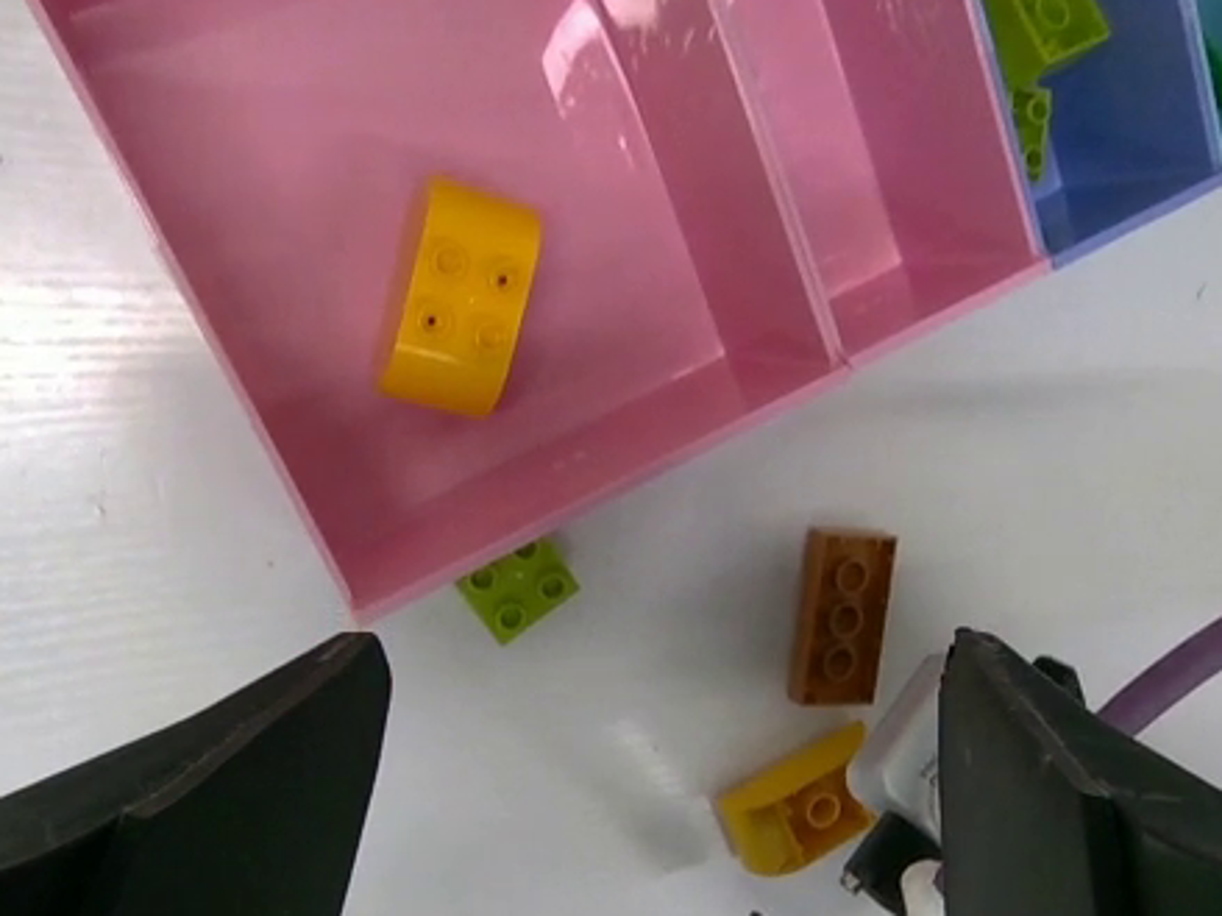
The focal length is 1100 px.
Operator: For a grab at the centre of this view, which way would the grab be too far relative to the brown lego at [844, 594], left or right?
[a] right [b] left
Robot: b
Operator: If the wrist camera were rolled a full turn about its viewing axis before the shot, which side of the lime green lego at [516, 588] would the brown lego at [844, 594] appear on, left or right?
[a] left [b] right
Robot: b
